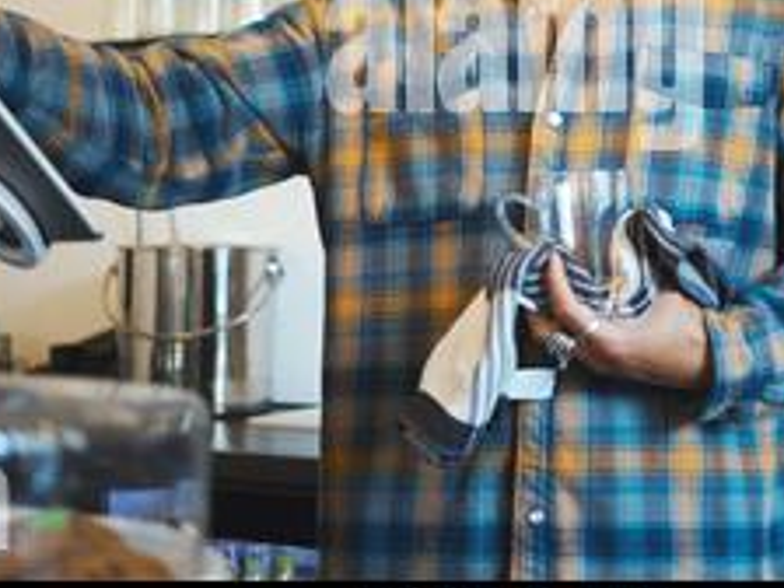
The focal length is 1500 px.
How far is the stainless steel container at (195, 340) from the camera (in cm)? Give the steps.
Edge pixels: (109, 275), (284, 275)
Physical size ≈ 30.0 cm
Size in the image = 284 - 109 = 175 px
Depth = focal length × physical size / size in the image = 1500 × 30.0 / 175 = 257.1 cm
